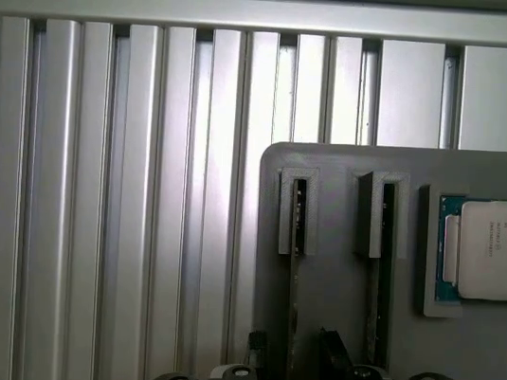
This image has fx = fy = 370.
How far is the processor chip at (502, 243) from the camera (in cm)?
15.9
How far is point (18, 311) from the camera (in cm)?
18.0
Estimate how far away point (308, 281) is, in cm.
17.1
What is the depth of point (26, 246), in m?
0.180
